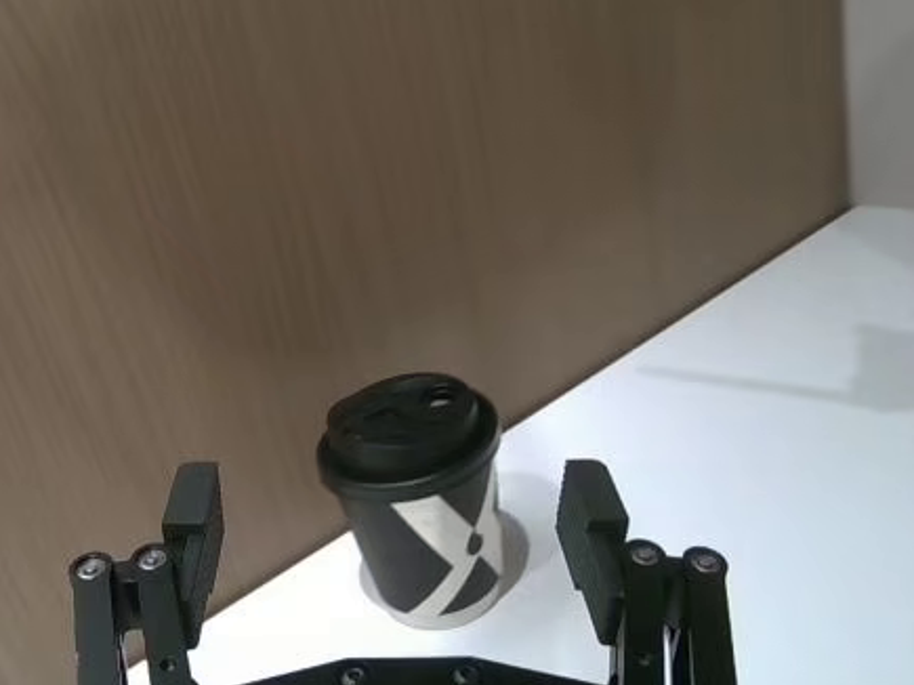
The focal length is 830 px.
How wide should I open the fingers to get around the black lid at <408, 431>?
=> Best guess: 81 mm.
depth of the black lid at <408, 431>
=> About 374 mm from the camera.
